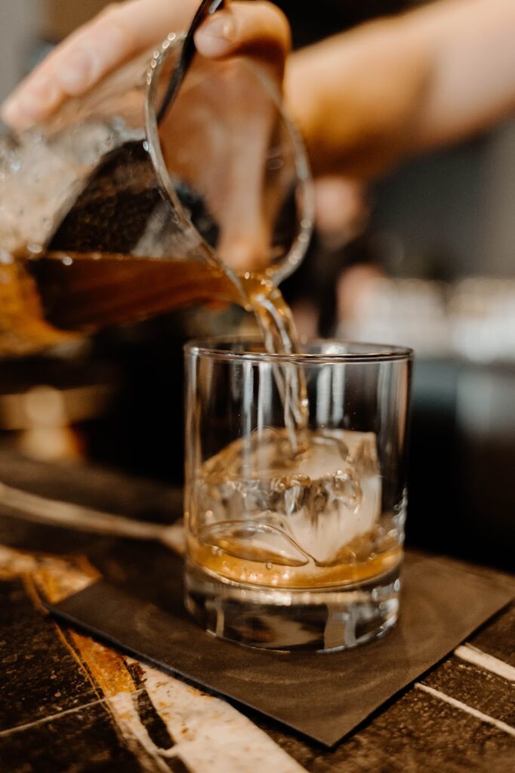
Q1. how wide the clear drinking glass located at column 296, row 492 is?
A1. Approximately 7.7 centimeters.

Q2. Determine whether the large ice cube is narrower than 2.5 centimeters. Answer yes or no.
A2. no

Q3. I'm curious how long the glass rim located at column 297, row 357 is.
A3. It's about 8.2 centimeters long.

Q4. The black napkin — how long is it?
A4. Probably 15.8 centimeters.

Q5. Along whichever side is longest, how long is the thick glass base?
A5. Roughly 7.4 centimeters.

